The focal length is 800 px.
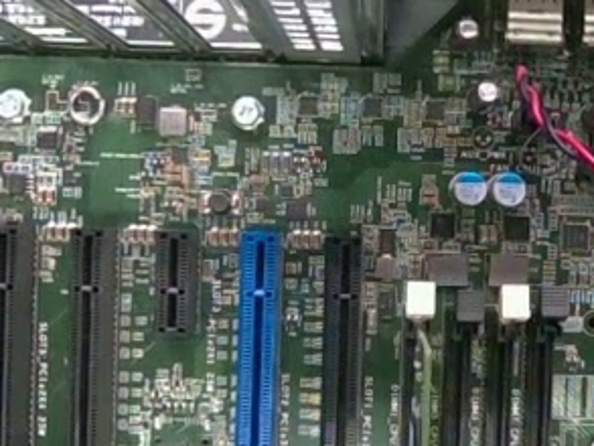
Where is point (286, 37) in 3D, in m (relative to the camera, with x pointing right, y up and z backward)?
(-0.002, 0.041, -0.178)

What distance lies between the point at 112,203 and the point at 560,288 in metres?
0.112

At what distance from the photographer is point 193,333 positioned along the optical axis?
0.664 feet

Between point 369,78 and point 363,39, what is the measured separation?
2.3 cm

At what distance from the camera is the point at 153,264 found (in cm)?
20.6

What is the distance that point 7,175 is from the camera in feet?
0.688

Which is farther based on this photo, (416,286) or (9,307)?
(9,307)

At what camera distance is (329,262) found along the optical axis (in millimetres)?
193

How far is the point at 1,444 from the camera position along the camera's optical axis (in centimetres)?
20.5

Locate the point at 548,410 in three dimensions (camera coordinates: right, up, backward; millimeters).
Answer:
(62, -47, -192)

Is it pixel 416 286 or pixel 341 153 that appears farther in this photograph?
pixel 341 153

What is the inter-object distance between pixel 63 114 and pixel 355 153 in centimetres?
7.4

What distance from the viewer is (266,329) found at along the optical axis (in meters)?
0.196

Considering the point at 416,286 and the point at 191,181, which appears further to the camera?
the point at 191,181

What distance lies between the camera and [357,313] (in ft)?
0.642

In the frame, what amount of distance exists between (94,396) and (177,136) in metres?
0.068

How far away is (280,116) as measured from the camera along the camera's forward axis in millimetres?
203

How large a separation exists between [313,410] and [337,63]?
8.7 centimetres

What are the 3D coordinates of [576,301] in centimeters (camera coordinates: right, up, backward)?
(7.0, -2.0, -19.4)

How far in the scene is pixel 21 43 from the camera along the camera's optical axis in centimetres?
20.2
